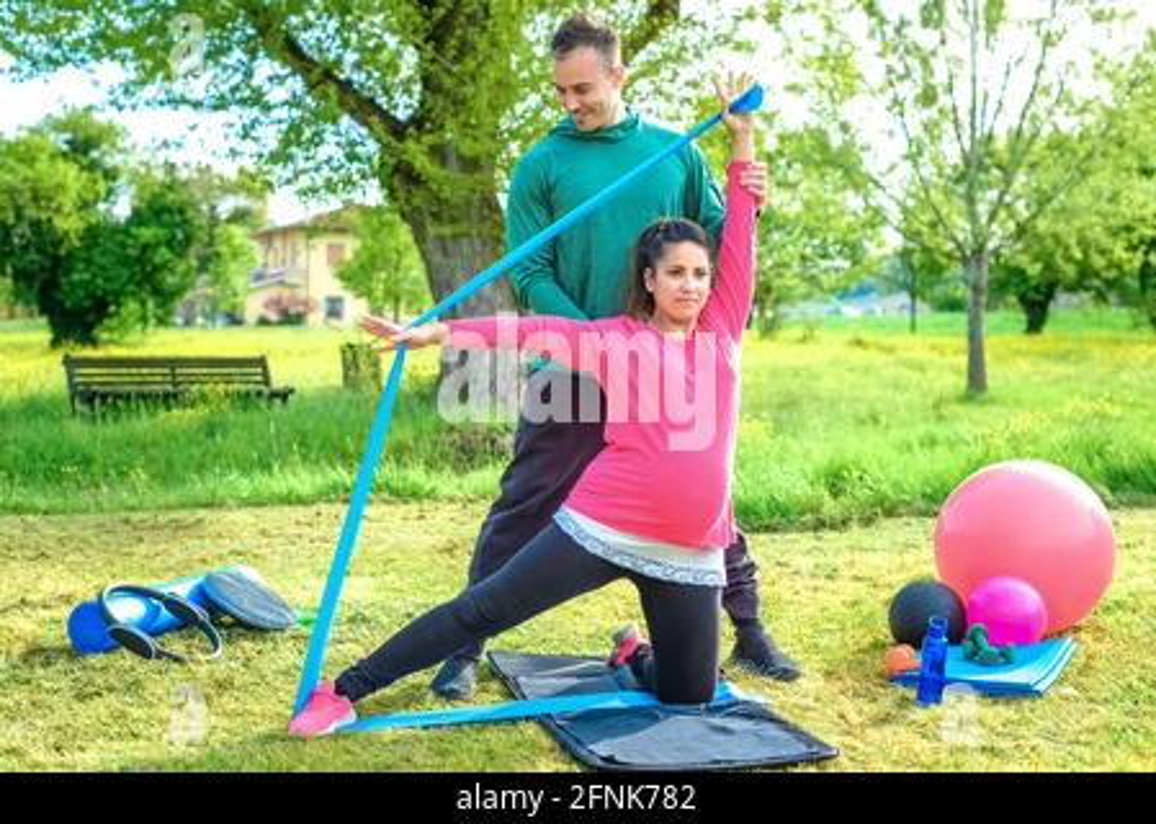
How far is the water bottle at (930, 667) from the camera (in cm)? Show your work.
Endpoints: (937, 616), (928, 706)
True size ≈ 26.8 cm
Size in pixels = √((937 - 928)² + (706 - 616)²) = 90 px
Focal length ≈ 1410 px
Depth = focal length · true size / size in pixels = 1410 · 26.8 / 90 = 419.9 cm
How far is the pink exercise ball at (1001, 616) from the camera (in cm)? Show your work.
Endpoints: (965, 611), (1048, 611)
True size ≈ 27.6 cm
Size in pixels = 1048 - 965 = 83 px
Depth = focal length · true size / size in pixels = 1410 · 27.6 / 83 = 468.9 cm
